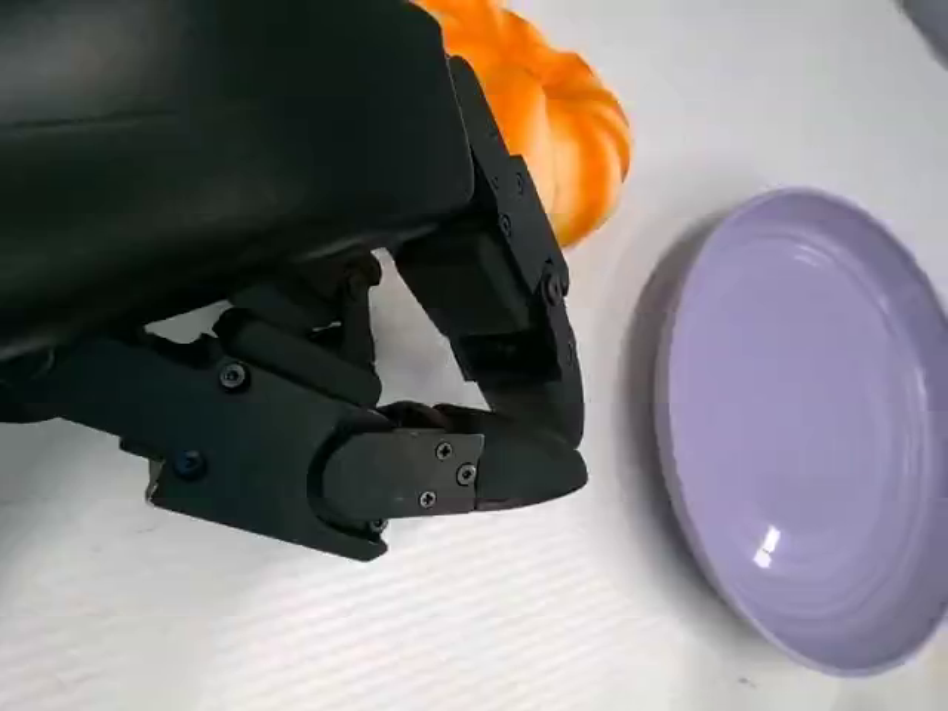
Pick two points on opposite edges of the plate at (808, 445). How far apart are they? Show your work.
Actual size ~ 18.9 cm
Edge pixels: (800, 188), (800, 659)
Apparent size = 659 - 188 = 471 px
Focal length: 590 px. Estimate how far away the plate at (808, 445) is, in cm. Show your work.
Distance = focal length * actual size / apparent size = 590 * 18.9 / 471 = 23.7 cm
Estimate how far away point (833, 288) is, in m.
0.279
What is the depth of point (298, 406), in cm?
8.6
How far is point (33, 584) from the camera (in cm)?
14.6
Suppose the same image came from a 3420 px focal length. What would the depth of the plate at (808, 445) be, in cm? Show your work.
Distance = focal length * actual size / apparent size = 3420 * 18.9 / 471 = 137.2 cm
